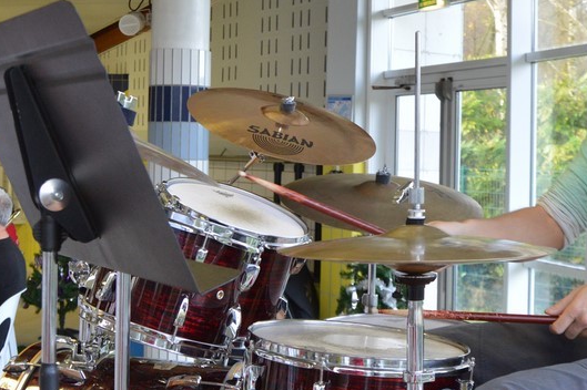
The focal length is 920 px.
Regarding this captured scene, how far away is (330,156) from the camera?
2.86 metres

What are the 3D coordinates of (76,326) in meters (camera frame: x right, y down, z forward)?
(-1.76, 1.06, 7.67)

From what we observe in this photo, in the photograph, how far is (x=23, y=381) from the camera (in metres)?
2.44

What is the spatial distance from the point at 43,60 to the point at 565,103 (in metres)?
4.10

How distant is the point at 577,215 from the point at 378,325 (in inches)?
21.9

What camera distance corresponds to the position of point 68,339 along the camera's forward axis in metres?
2.72

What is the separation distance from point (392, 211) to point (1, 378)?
1161mm

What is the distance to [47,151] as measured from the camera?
1504mm

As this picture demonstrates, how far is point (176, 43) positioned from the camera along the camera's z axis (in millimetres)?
6649

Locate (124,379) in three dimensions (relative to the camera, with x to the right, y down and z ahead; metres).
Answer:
(-0.31, 0.34, 1.76)

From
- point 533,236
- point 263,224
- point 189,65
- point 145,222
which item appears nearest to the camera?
point 145,222

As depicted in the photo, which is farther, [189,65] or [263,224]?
[189,65]

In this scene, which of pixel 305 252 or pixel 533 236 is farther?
pixel 533 236

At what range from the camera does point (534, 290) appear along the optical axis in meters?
5.49

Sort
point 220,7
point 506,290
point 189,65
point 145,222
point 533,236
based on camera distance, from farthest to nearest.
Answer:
point 220,7 → point 189,65 → point 506,290 → point 533,236 → point 145,222

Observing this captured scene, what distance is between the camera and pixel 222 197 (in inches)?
109

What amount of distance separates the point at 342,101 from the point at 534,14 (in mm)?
2091

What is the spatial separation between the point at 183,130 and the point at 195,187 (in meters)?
3.94

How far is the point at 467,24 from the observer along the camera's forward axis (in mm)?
6091

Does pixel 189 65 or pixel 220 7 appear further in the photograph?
pixel 220 7

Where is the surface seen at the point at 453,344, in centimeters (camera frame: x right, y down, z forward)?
(35, 33, 203)

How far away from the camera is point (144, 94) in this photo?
471 inches

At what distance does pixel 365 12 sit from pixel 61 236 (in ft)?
18.8
